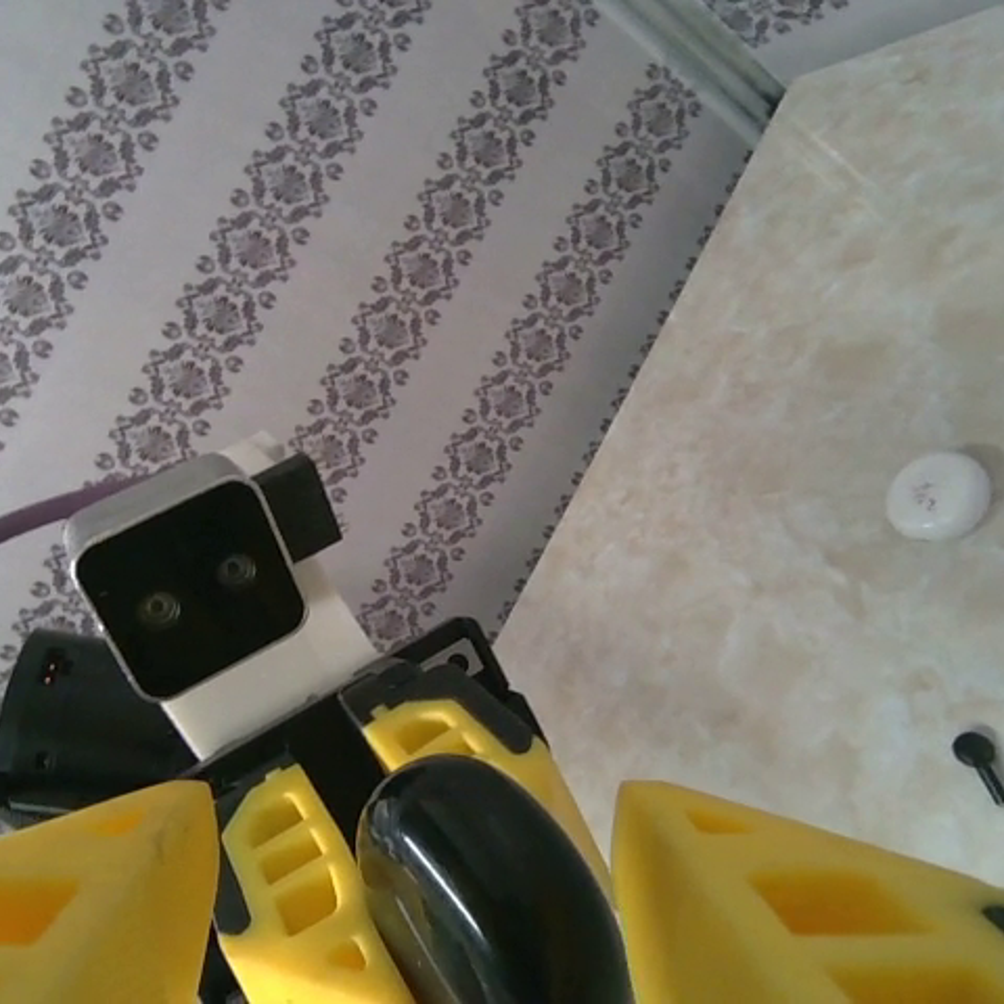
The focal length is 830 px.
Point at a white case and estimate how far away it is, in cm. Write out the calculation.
Pixel: (938, 496)
Edges: (939, 452), (939, 538)
Size in pixels = 538 - 452 = 86 px
True size: about 4.6 cm
Distance from the camera = focal length * true size / size in pixels = 830 * 4.6 / 86 = 44.4 cm
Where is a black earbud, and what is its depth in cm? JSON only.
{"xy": [979, 764], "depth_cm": 36.0}
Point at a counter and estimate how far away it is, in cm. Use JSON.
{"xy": [745, 630], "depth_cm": 51.2}
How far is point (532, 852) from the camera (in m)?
0.08
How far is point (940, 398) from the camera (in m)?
0.47
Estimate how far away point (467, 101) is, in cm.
70.5
